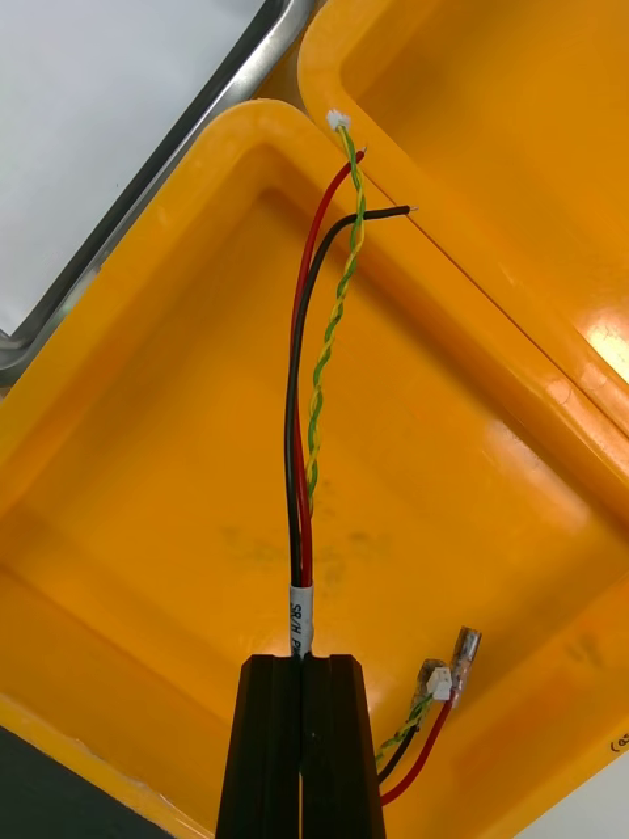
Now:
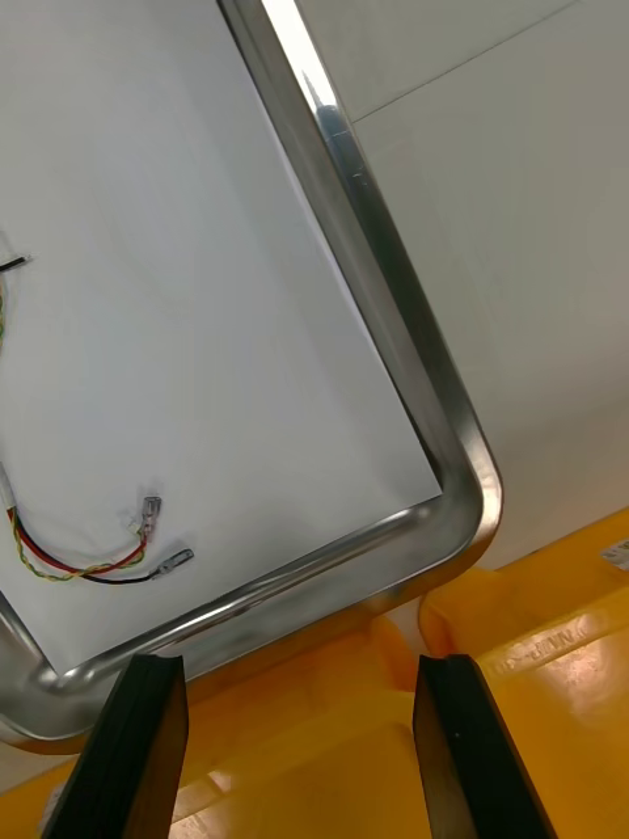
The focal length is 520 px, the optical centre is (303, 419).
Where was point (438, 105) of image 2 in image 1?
out of view
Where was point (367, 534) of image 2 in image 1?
[224, 70]
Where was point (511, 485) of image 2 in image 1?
out of view
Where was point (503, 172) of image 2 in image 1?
out of view
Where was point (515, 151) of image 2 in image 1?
out of view
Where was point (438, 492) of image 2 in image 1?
out of view
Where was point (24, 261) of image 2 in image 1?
out of view
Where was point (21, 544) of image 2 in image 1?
out of view
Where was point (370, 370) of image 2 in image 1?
out of view
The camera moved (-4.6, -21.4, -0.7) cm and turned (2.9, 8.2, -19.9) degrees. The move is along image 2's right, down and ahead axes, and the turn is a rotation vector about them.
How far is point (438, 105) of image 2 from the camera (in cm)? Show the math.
Match in image 1: out of view, so can't triangulate
Depth by eye ≈ 21.3 cm
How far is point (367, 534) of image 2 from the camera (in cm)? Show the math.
Match in image 1: (224, 70)
Lens distortion: small
With the camera's turn undone = (224, 70) rotated by (-2.9, -8.2, 19.9) degrees = (270, 83)
Disparity in y = 83 − 534 = -451 px
Pixels from centre = 83 − 419 = -336 px
Depth = (focal length × move down − pixels from centre × move ahead) / disparity = (520 × (-21.4) − (-336) × (-0.7)) / (-451) = (-11128 − 235.2) / (-451) = -11363.2 / (-451) = 25.2 cm
